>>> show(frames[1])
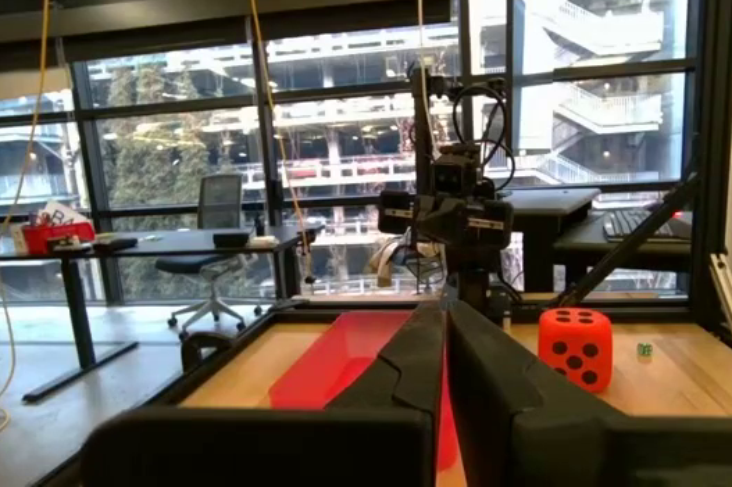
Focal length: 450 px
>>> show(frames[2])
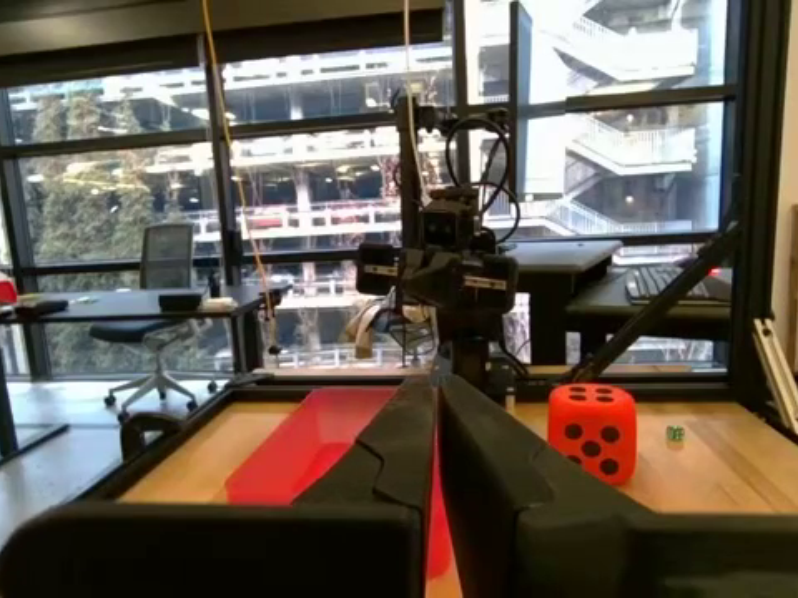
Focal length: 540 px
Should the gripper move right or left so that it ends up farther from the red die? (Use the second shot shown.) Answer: Left
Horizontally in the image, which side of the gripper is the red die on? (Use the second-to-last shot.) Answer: Right
